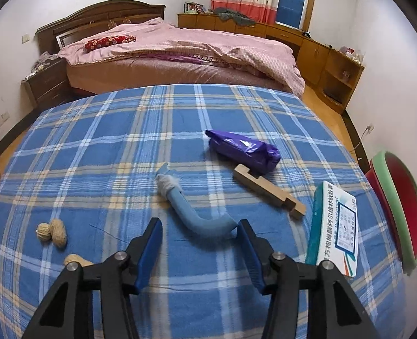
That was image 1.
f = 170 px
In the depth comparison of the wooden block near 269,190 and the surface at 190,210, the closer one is the surface at 190,210.
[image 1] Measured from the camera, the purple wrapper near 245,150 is 15.6cm away.
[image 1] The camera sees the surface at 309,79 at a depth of 220.2cm.
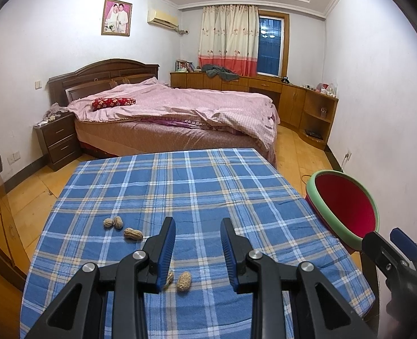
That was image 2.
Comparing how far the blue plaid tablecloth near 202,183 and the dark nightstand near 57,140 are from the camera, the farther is the dark nightstand.
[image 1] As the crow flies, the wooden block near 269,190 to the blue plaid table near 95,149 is 18.8cm.
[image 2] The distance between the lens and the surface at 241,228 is 27.9cm.
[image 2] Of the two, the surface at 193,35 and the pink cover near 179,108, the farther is the surface at 193,35.
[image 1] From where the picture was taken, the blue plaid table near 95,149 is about 16.8cm away.
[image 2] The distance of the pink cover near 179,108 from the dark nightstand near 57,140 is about 133.9cm.
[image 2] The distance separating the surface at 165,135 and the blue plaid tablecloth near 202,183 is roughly 76.4cm.
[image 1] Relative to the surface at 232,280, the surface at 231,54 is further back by 54.7cm.
